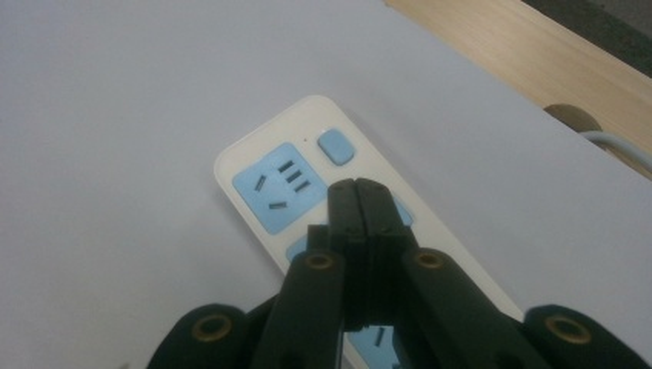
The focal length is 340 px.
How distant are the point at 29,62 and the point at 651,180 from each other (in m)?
0.41

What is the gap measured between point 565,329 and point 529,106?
0.645 feet

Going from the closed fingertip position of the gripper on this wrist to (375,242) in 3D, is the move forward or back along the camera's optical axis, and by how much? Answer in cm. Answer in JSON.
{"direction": "back", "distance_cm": 3.2}

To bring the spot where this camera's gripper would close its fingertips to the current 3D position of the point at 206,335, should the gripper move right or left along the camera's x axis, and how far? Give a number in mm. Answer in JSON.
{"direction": "left", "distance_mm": 29}

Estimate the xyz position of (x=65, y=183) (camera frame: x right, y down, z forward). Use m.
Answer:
(-0.144, 0.000, 0.183)

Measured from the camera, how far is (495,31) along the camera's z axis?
26.2 cm

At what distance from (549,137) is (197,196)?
0.21 meters

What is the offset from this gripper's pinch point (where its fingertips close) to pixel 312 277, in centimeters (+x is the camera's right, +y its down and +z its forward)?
(-1.1, 1.2, -4.4)

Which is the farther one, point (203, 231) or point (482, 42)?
point (482, 42)

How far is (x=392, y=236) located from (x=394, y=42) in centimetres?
18.2

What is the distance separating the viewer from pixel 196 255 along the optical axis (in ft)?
0.57

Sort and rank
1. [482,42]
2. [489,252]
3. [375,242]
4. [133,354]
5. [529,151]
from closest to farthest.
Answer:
[375,242] < [133,354] < [489,252] < [529,151] < [482,42]

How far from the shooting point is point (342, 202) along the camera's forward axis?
0.321 feet

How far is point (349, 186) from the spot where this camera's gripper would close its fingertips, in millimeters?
7

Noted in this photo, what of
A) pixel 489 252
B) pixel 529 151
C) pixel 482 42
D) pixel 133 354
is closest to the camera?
pixel 133 354

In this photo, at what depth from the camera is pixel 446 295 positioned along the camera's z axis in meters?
0.06

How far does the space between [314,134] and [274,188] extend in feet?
0.11

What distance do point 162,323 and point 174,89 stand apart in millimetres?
134

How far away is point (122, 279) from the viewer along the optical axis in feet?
0.56

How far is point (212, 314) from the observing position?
0.06 meters

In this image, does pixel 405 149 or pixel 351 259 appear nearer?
pixel 351 259

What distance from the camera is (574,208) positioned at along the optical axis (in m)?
0.19

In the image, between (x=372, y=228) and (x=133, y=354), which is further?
(x=133, y=354)

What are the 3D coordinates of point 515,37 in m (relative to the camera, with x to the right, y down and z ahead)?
(0.150, -0.115, 0.261)

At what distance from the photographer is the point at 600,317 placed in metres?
0.17

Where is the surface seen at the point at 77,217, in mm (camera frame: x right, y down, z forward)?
(-133, 18, 178)

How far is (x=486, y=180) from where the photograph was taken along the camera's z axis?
0.642 ft
